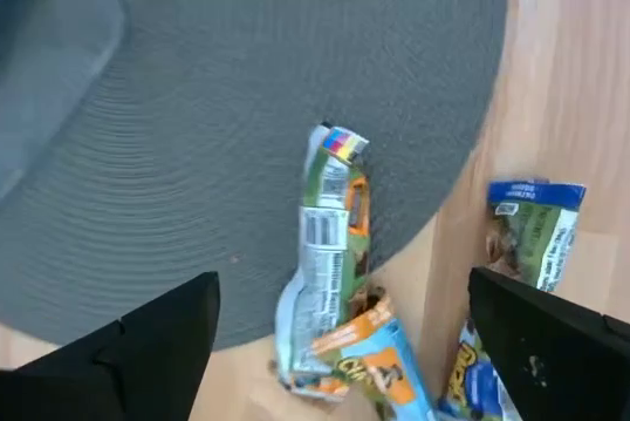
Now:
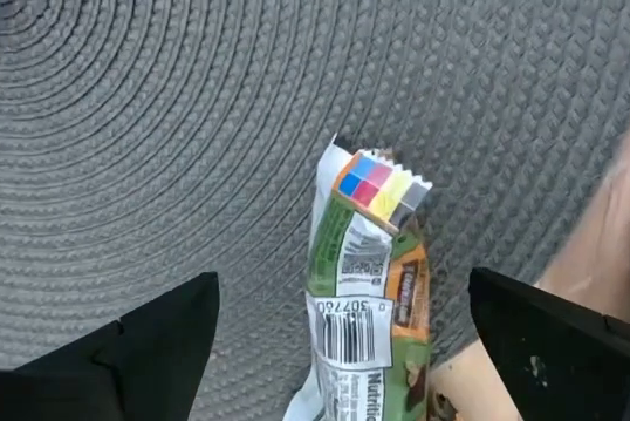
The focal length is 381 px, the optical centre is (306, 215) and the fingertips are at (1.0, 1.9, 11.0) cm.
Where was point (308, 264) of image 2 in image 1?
[302, 189]
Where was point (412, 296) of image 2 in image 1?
[360, 207]
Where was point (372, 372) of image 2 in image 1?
[336, 252]
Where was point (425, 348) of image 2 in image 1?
[366, 241]
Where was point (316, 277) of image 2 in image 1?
[307, 195]
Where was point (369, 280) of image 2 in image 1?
[336, 198]
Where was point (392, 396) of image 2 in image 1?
[347, 267]
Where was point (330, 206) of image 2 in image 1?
[317, 155]
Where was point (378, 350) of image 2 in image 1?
[339, 239]
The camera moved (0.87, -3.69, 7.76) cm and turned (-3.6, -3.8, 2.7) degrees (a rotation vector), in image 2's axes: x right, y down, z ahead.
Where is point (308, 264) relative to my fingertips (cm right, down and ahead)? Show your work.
Match in image 1: (302, 189)
Lens distortion: small
Corrected for the turn = (302, 189) rotated by (3.6, 3.8, -2.7) degrees = (326, 164)
Shift in y = 164 - 264 = -100 px
Pixels from centre = 164 - 215 = -51 px
Depth = (focal length × move down - pixels from centre × move ahead) / shift = (381 × (-3.69) - (-51) × 7.76) / (-100) = (-1405.89 - (-395.76)) / (-100) = -1010.13 / (-100) = 10.1 cm
Right of the camera = (x - centre x) × depth / focal length = (308 - 306) × 10.1 / 381 = 0.1 cm
Down from the camera = (y - centre y) × depth / focal length = (264 - 215) × 10.1 / 381 = 1.3 cm
From the fingertips = (right, down, depth) - fingertips = (0.1, 1.3, 10.1) - (1.0, 1.9, 11.0) = (-0.9, -0.6, -0.9) cm
If I closed now, would that point be between the fingertips? yes
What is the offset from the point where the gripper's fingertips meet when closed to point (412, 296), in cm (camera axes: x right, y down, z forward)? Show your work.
Match in image 1: (360, 207)
Lens distortion: small
Corrected for the turn = (360, 207) rotated by (3.6, 3.8, -2.7) degrees = (385, 180)
Shift in y = 180 - 296 = -116 px
Pixels from centre = 180 - 215 = -35 px
Depth = (focal length × move down - pixels from centre × move ahead) / shift = (381 × (-3.69) - (-35) × 7.76) / (-116) = (-1405.89 - (-271.6)) / (-116) = -1134.29 / (-116) = 9.8 cm
Right of the camera = (x - centre x) × depth / focal length = (412 - 306) × 9.8 / 381 = 2.7 cm
Down from the camera = (y - centre y) × depth / focal length = (296 - 215) × 9.8 / 381 = 2.1 cm
From the fingertips = (right, down, depth) - fingertips = (2.7, 2.1, 9.8) - (1.0, 1.9, 11.0) = (1.7, 0.2, -1.2) cm
If I closed now, would that point be between the fingertips? yes
